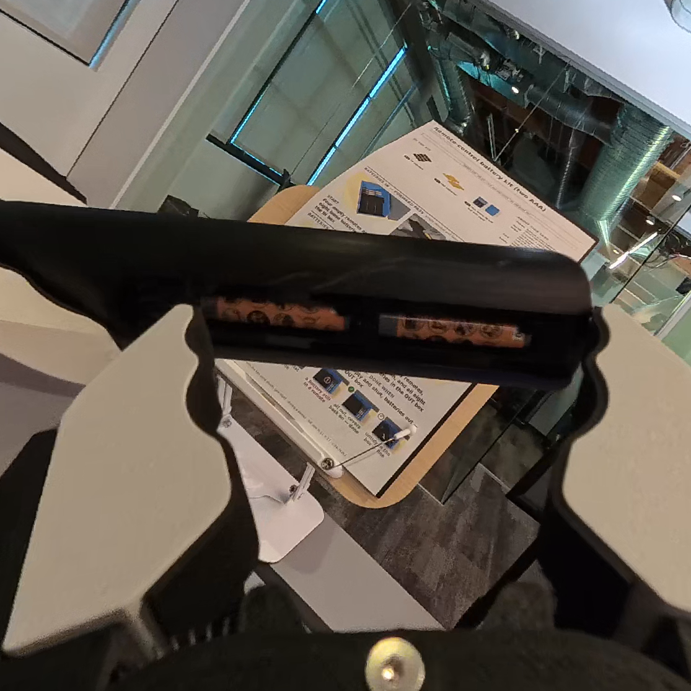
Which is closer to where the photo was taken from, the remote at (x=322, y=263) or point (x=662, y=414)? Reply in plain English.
Point (x=662, y=414).
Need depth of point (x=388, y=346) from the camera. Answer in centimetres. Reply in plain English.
It's about 14.0cm away.
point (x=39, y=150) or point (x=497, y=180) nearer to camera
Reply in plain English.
It looks like point (x=497, y=180) is nearer.
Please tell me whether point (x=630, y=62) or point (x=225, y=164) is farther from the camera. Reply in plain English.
Point (x=225, y=164) sits farther back.
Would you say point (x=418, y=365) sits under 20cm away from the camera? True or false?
True
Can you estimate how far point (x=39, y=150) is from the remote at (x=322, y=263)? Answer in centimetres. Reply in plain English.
It's about 379.1cm.
